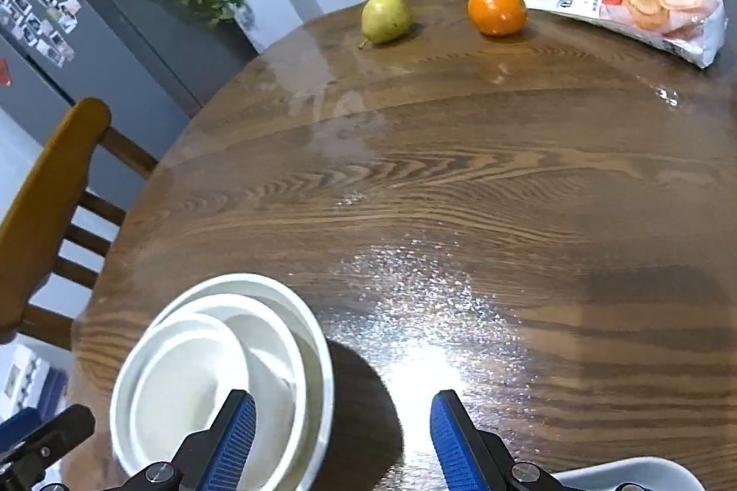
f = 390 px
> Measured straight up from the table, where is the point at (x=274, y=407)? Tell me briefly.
Its height is 2.3 in.
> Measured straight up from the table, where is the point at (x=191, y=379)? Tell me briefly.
Its height is 2.0 in.
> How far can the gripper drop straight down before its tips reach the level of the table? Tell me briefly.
The tips are 2.7 in up.
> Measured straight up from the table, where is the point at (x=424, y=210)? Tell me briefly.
It's 0.0 in up.
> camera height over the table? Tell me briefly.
The camera is at 7.4 in.
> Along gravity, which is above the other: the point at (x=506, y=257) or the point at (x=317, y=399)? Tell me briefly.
The point at (x=317, y=399) is higher.
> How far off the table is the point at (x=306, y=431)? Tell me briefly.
It's 2.3 in up.
